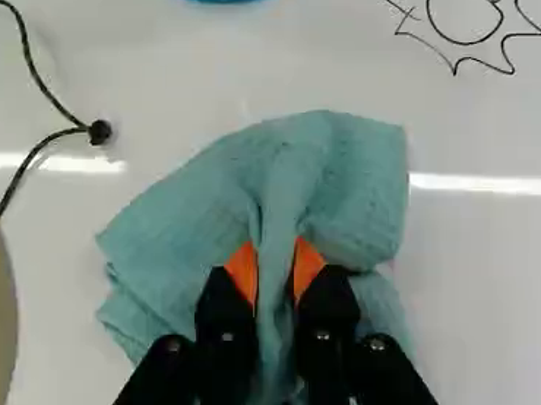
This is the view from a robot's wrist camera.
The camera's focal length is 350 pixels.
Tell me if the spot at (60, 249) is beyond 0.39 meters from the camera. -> nope
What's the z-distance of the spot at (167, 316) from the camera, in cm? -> approx. 17.3 centimeters
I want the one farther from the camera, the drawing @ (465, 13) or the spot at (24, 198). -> the drawing @ (465, 13)
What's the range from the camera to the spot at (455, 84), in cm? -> approx. 26.2 centimeters
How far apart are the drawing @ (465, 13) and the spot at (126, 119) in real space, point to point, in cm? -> approx. 28.5 centimeters
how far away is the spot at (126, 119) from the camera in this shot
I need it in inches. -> approx. 10.0 inches
